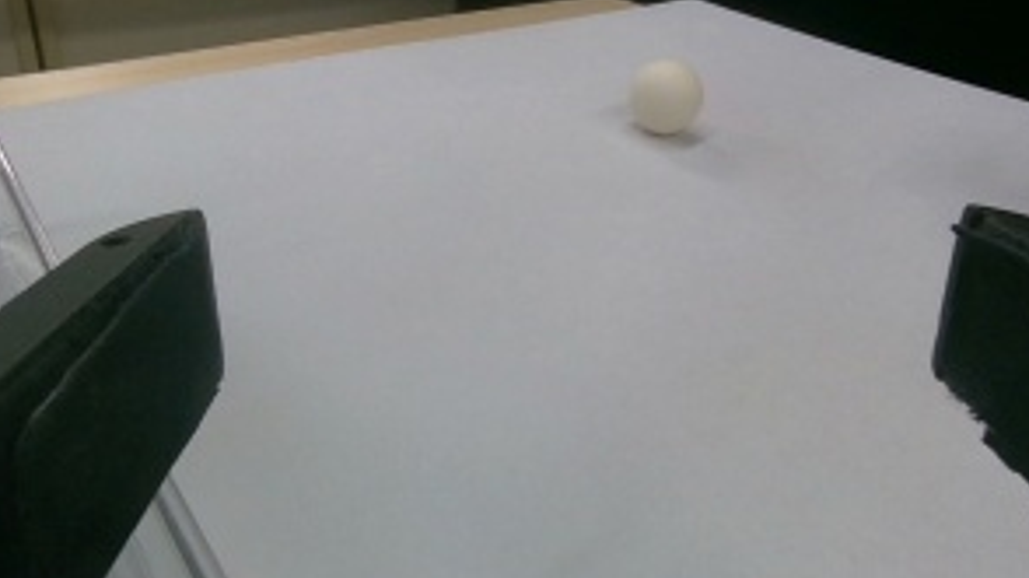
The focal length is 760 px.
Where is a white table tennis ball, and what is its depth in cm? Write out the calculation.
Position in the image: (666, 92)
Endpoints: (666, 61), (666, 134)
Apparent span = 134 - 61 = 73 px
Physical span: about 3.9 cm
Depth = focal length * physical span / apparent span = 760 * 3.9 / 73 = 40.6 cm
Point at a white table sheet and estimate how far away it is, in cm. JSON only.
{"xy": [586, 401], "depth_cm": 23.1}
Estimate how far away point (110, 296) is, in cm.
6.6
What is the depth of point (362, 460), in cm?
20.3
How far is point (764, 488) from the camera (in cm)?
20.8
